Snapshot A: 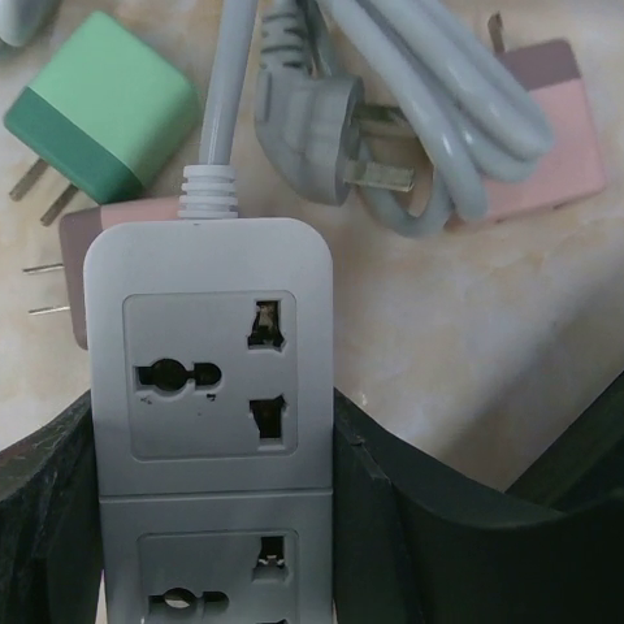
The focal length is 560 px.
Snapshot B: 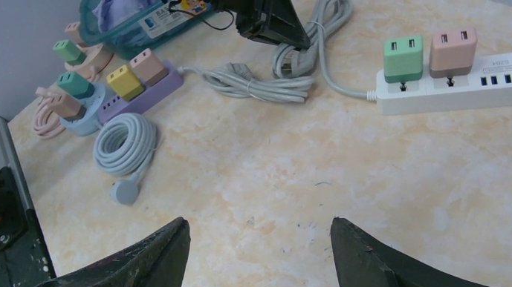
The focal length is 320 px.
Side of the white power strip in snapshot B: right.
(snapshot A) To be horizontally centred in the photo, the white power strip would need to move right.
